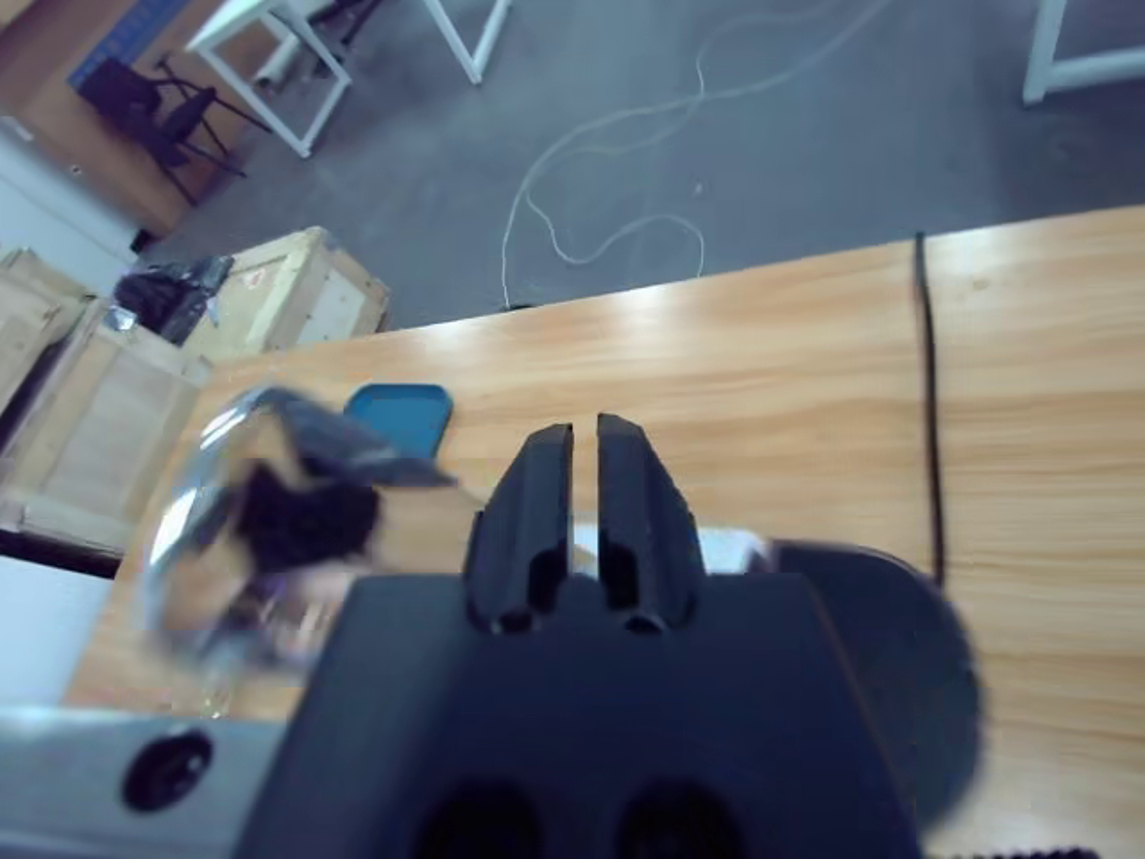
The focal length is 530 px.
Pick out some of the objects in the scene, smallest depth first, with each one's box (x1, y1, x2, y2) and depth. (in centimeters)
- dark gray oval object: [775, 542, 984, 830], 19.3 cm
- black cable: [914, 233, 946, 589], 40.1 cm
- white table: [0, 557, 113, 707], 71.2 cm
- wooden crate: [0, 301, 209, 555], 94.1 cm
- wooden crate: [0, 274, 68, 413], 97.3 cm
- white table: [1023, 0, 1145, 106], 121.7 cm
- wooden crate: [184, 227, 388, 363], 128.8 cm
- white table: [422, 0, 512, 86], 267.0 cm
- black folding chair: [79, 57, 270, 206], 329.5 cm

